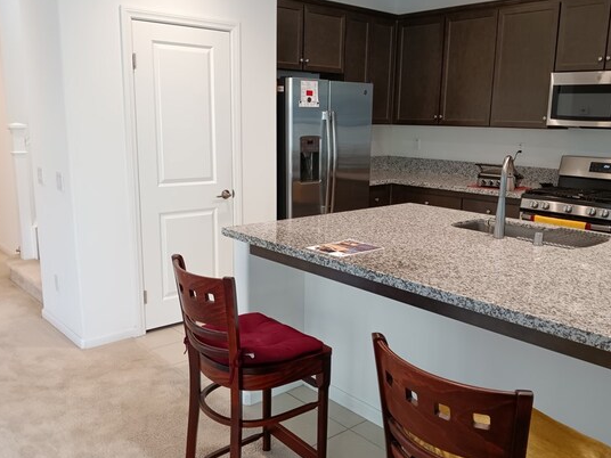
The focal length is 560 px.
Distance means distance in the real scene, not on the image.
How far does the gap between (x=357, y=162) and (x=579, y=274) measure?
2881mm

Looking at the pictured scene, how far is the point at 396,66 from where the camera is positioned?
5.23 meters

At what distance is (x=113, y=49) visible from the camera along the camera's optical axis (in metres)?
3.41

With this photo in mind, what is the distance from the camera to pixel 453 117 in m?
4.86

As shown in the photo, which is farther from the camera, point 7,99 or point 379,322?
point 7,99

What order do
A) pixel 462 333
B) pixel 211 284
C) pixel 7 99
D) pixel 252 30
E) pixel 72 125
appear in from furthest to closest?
pixel 7 99 > pixel 252 30 > pixel 72 125 > pixel 462 333 > pixel 211 284

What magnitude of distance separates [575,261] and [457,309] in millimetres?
629

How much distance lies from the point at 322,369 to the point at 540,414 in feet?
2.55

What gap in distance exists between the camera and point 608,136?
13.8 feet

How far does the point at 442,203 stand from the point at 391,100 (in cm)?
122

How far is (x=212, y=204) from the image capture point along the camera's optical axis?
3.99 meters

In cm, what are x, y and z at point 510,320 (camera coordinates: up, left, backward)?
(-24, -54, -148)

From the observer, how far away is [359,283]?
1.95 m

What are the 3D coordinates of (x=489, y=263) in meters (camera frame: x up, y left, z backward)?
(-0.12, -0.64, -1.93)

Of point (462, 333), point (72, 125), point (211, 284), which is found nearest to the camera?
point (211, 284)

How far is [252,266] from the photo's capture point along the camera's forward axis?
2.68 metres

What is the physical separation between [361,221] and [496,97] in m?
2.47

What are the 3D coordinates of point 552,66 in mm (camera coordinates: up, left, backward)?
(1201, -1827, -4161)

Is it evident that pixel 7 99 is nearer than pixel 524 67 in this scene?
No

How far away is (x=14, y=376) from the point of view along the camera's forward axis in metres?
3.17

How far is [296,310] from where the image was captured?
112 inches

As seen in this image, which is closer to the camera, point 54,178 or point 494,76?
point 54,178

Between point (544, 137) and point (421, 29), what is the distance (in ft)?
4.75
